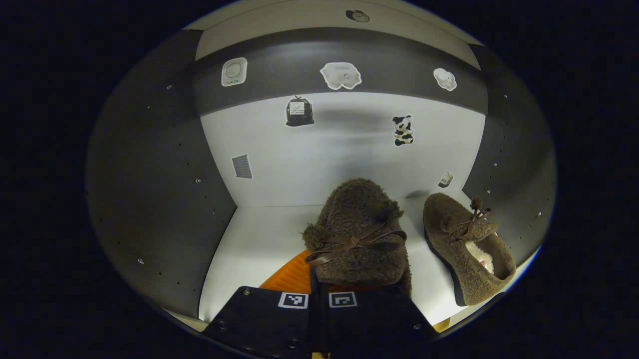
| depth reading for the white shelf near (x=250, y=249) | 20.3 cm |
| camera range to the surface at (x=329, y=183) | 24.3 cm |
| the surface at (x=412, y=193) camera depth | 26.3 cm |
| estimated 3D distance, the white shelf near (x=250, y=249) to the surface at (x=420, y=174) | 30.7 cm |
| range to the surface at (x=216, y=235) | 20.3 cm |
